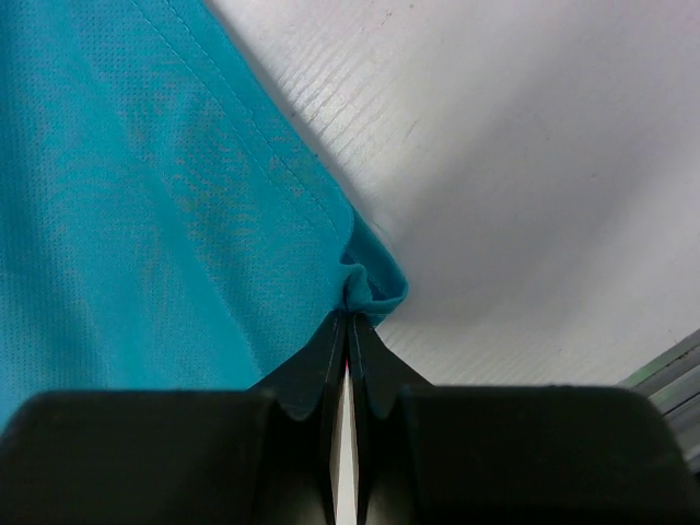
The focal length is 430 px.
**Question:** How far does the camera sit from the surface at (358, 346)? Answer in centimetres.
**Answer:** 10.7 centimetres

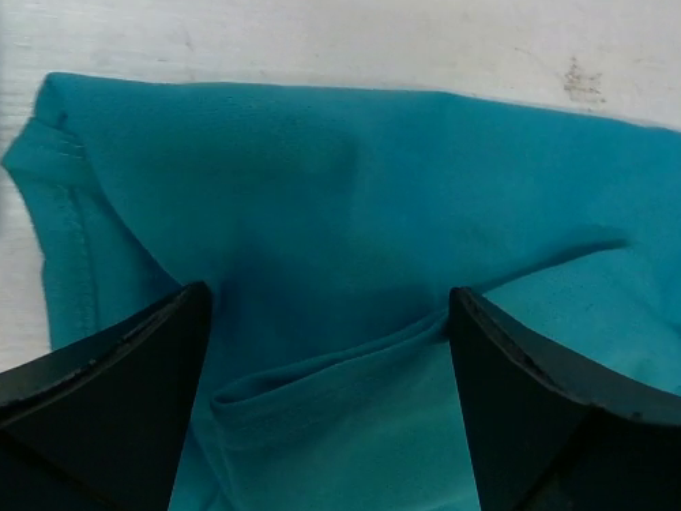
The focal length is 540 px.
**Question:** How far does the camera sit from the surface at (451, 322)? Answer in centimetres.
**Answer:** 15.0 centimetres

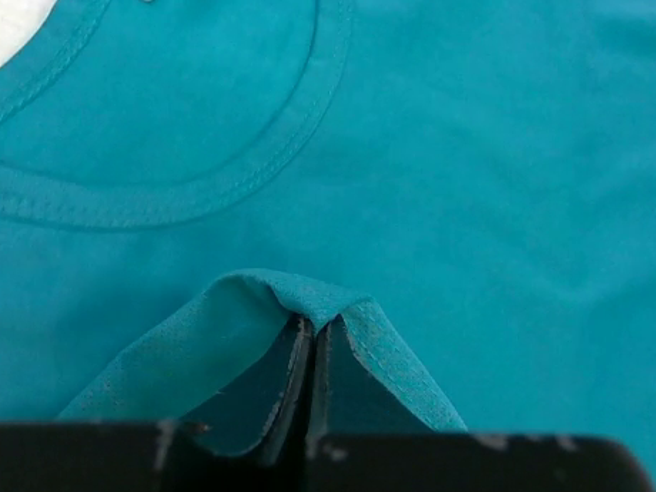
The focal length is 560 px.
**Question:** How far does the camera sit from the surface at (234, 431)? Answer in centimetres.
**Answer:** 7.2 centimetres

